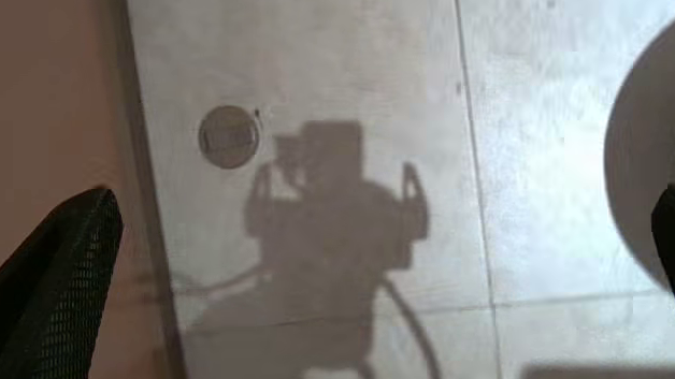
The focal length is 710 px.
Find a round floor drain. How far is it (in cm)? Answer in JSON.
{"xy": [230, 136], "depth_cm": 65.9}
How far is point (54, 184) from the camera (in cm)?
52.6
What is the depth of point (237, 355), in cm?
68.5
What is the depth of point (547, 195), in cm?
61.0
